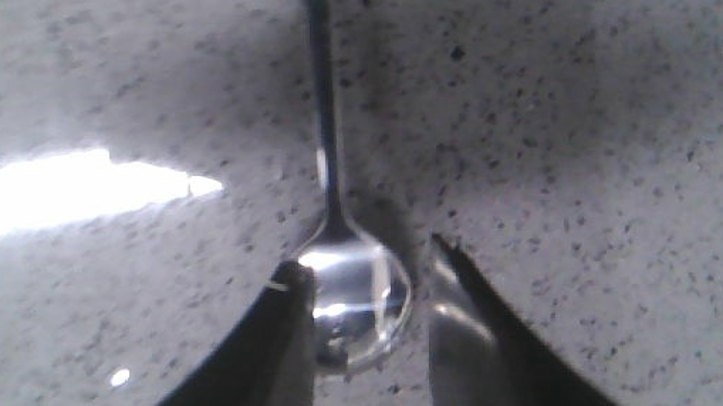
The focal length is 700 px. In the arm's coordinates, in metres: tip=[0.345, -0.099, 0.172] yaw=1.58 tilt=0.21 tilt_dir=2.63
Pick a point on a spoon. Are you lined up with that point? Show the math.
Spoon: pixel (354, 342)
Going straight down, the gripper lands at: (352, 202)
Offset right in the picture ≈ 0.000 m
Offset up in the picture ≈ -0.040 m
Picture right, in the arm's axes = (cos(yaw), sin(yaw)) = (cos(1.58), sin(1.58)) = (-0.009, 1.000)
Picture up, in the arm's axes = (-sin(yaw), cos(yaw)) = (-1.000, -0.009)
Move = offset right * picture right + offset up * picture up = 0.000 * (-0.009, 1.000) + (-0.040) * (-1.000, -0.009) = (0.040, 0.000) m
Goal = tip + move = (0.345, -0.099) + (0.040, 0.000) = (0.385, -0.099) m
Length of the move = sqrt(0.040^2 + 0.000^2) = 0.040 m
Lined up (within 0.02 m)? 0.040 >= 0.02, so no
